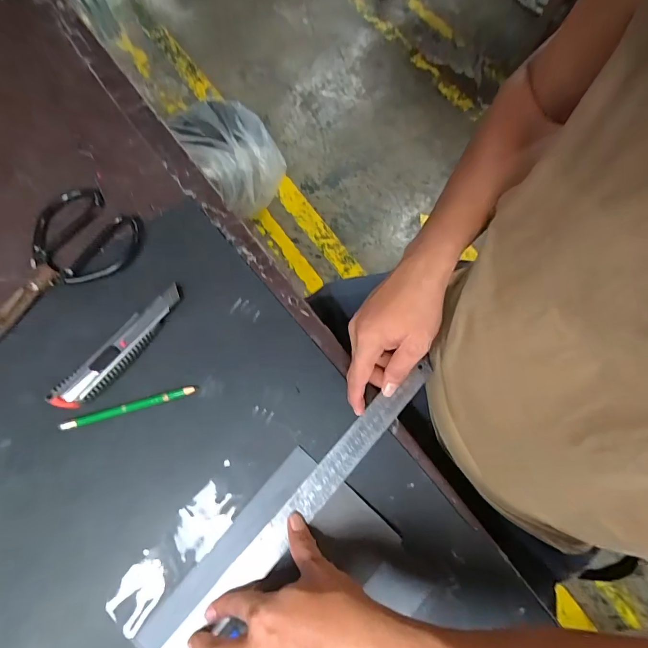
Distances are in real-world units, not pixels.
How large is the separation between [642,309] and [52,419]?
504 mm

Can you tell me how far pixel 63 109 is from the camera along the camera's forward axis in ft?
1.701

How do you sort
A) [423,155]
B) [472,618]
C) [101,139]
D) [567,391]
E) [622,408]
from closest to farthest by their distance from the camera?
[622,408], [567,391], [472,618], [101,139], [423,155]

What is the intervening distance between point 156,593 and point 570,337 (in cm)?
41.3

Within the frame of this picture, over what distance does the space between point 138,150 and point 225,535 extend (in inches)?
18.90

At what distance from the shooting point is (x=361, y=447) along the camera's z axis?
382 millimetres

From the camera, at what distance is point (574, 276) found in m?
0.251

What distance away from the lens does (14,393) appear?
0.394 m

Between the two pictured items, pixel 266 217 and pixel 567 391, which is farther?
pixel 266 217

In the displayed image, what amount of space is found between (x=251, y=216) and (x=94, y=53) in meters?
0.771

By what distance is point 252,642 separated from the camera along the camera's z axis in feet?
0.908

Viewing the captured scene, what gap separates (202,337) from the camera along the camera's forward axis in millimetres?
411

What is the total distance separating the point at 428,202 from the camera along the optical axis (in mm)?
1395

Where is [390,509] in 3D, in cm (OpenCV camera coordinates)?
(6.5, 18.3, 36.8)

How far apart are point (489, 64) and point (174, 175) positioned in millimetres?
1690

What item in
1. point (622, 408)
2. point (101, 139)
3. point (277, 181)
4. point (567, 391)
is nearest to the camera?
point (622, 408)

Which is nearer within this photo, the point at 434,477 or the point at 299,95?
the point at 434,477

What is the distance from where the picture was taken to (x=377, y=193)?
1396mm

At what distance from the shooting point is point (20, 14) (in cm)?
57.6

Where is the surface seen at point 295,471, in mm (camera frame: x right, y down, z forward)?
(-29, 149, 377)

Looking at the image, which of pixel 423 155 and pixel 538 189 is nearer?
pixel 538 189

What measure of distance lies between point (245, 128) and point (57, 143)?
82.2 centimetres

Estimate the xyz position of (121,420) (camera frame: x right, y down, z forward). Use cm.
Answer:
(-21.2, 10.0, 39.0)
